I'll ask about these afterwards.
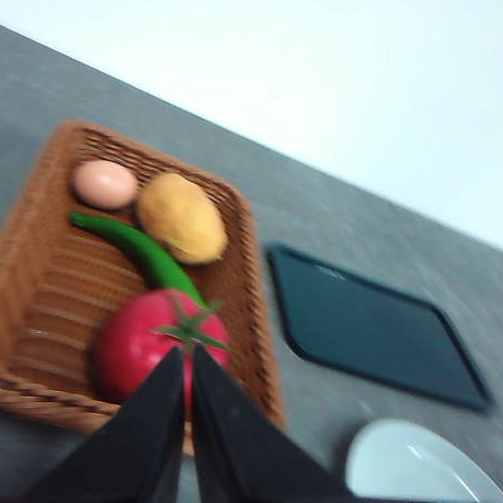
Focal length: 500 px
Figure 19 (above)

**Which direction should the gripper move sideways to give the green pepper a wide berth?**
Right

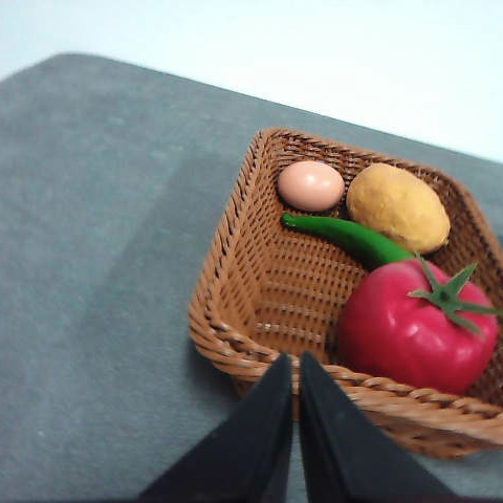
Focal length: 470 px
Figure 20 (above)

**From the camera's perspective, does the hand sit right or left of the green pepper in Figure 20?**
Left

